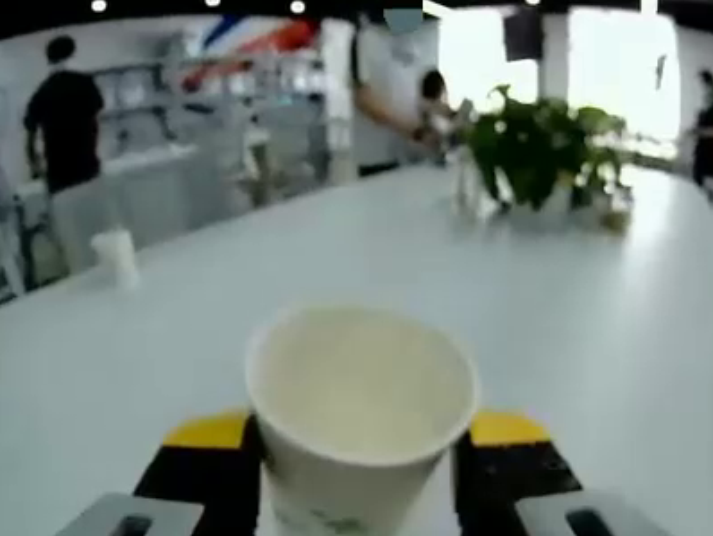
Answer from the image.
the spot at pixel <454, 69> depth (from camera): 517 cm
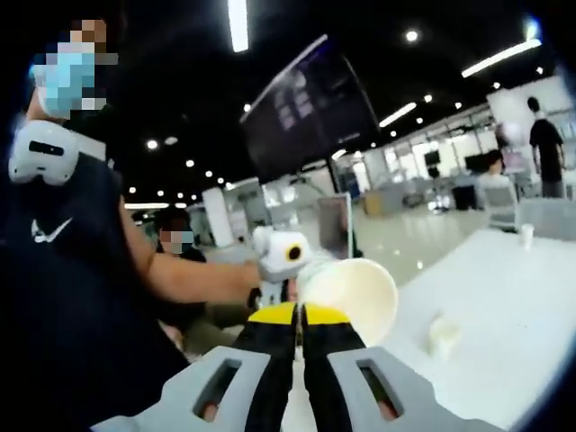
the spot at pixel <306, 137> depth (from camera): 56 cm
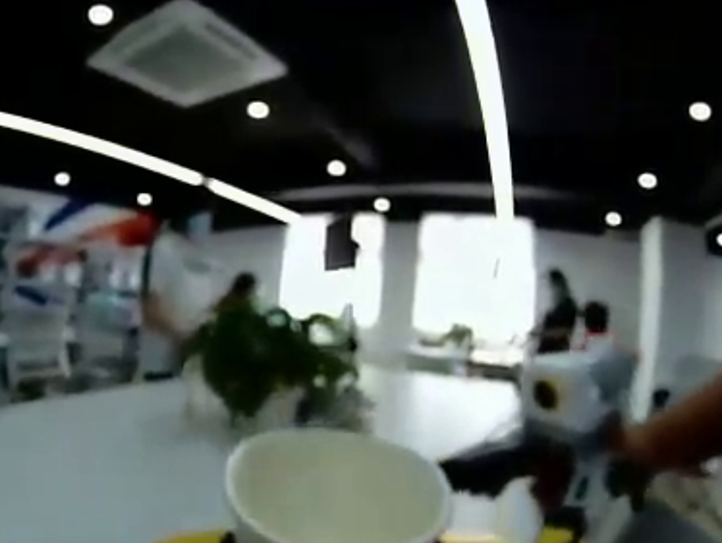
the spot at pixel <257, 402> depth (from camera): 77 cm
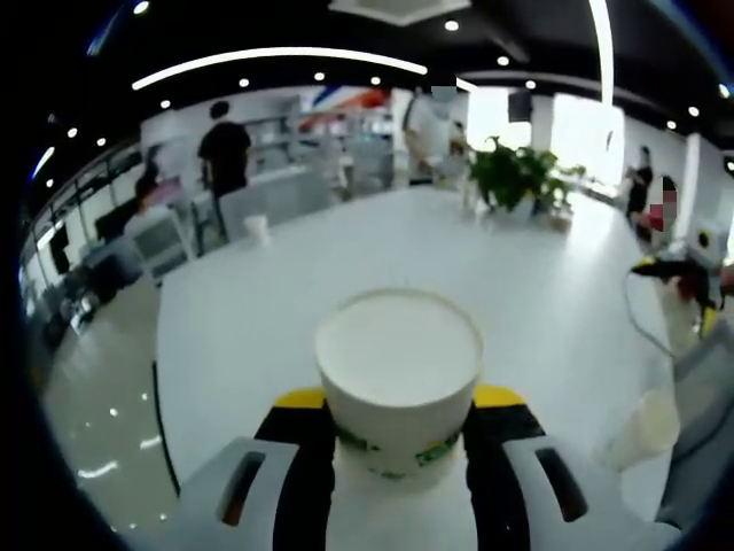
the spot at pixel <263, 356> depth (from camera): 32 cm
